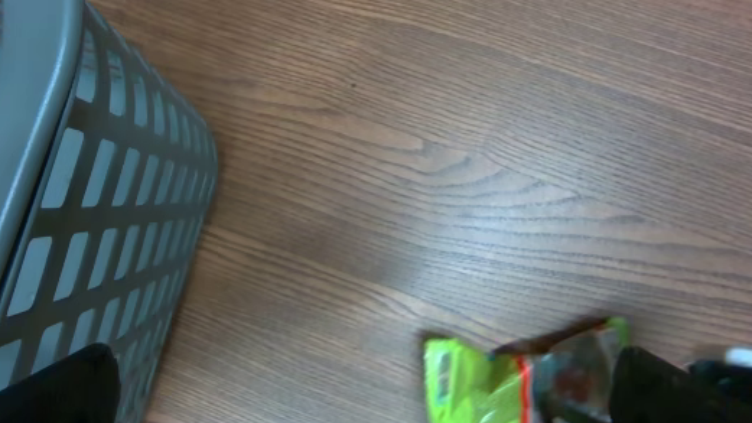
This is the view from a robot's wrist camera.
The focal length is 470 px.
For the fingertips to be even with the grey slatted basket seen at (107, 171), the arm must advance 9.5 centimetres.
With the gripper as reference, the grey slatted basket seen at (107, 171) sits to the left.
